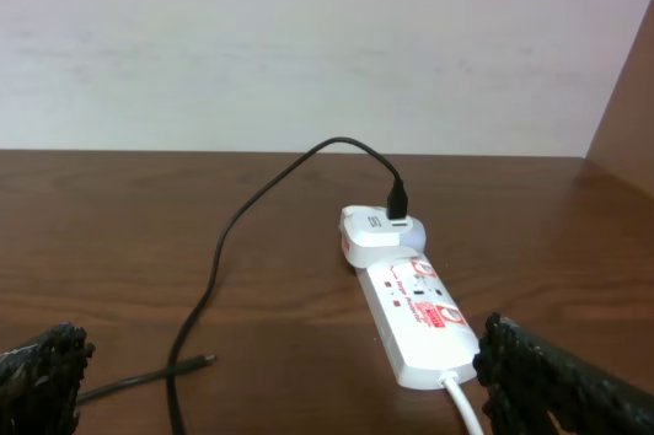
Operator: Tell me the width of the socket in the real world. I need it in centimeters. Digits only.
Robot: 6.3
Operator: Please report the distance between the lens and the socket. I need it in centimeters. Digits only.
Robot: 29.6
